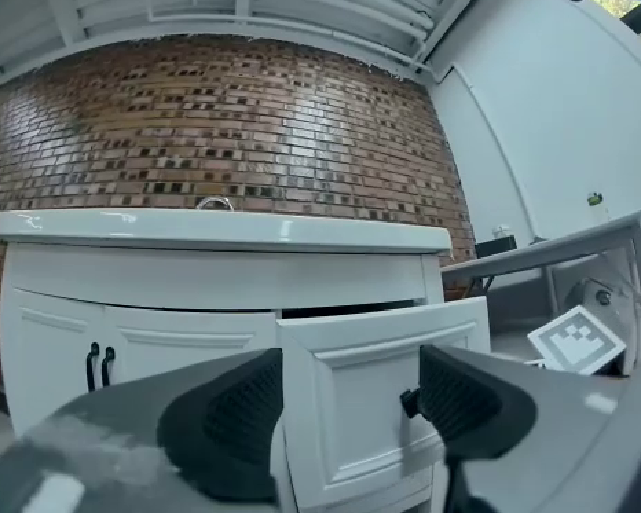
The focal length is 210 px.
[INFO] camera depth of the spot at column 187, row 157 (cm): 80.9
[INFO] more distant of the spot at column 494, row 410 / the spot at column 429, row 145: spot at column 429, row 145
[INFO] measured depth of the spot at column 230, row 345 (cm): 30.1
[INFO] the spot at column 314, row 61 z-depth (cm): 112.5
